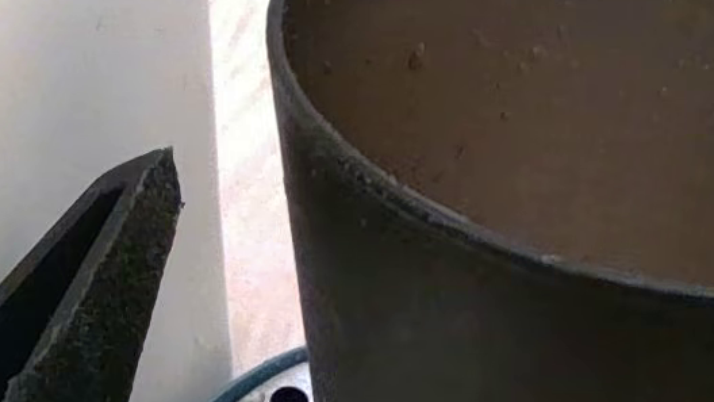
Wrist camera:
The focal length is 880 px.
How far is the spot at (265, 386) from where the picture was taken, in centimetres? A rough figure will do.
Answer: 19 cm.
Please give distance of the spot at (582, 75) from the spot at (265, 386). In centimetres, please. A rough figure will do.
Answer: 9 cm.
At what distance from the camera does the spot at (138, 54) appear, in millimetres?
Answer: 136 mm.
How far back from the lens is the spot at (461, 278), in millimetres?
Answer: 83 mm.
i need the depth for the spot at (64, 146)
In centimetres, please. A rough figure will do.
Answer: 12 cm.
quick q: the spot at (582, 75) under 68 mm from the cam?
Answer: No.
